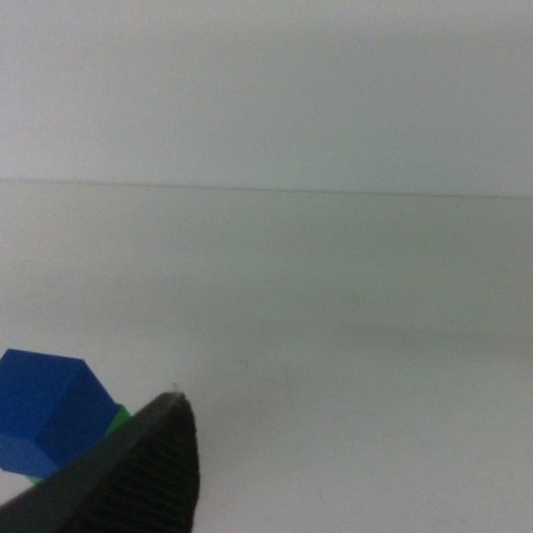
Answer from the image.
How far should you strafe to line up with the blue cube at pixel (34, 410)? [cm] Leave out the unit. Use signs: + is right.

-17.7

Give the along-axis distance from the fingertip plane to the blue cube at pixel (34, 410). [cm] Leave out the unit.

20.0

